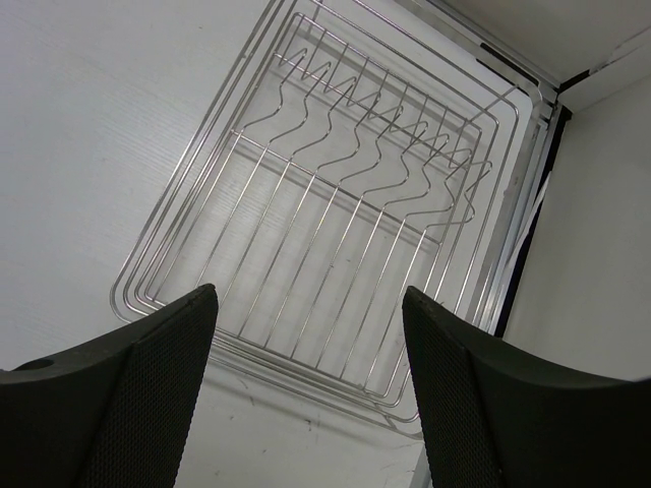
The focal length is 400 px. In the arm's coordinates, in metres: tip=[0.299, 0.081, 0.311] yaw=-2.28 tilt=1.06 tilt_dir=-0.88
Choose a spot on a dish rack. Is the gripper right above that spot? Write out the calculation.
Dish rack: pixel (342, 177)
Where the gripper would land: (242, 302)
Offset right in the image ≈ 0.113 m
Offset up in the image ≈ 0.150 m
Image right, in the arm's axes = (cos(yaw), sin(yaw)) = (cos(-2.28), sin(-2.28)) = (-0.651, -0.759)
Image up, in the arm's axes = (-sin(yaw), cos(yaw)) = (0.759, -0.651)
Move = offset right · image right + offset up · image up = 0.113 · (-0.651, -0.759) + 0.150 · (0.759, -0.651) = (0.040, -0.183) m
New position = tip + move = (0.299, 0.081) + (0.040, -0.183) = (0.339, -0.102) m
Distance to move = √(0.040² + (-0.183)²) = 0.187 m
Lined up (within 0.02 m)? 0.187 ≥ 0.02, so no
